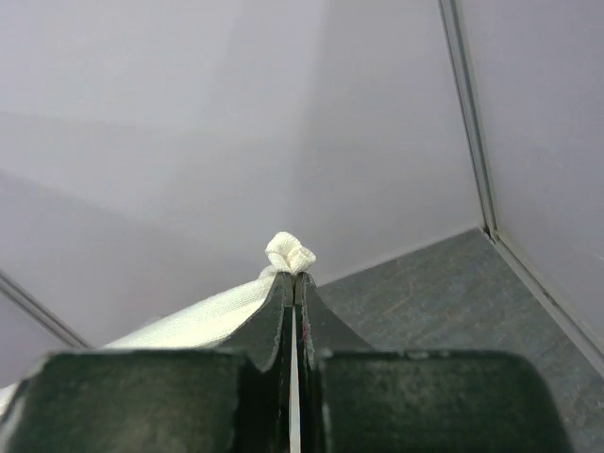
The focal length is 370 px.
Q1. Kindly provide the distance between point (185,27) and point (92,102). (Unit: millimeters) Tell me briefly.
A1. Somewhere around 245 mm.

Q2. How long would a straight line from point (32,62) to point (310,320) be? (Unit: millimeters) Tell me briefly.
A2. It's about 853 mm.

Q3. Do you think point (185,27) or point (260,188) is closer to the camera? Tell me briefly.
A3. That would be point (185,27).

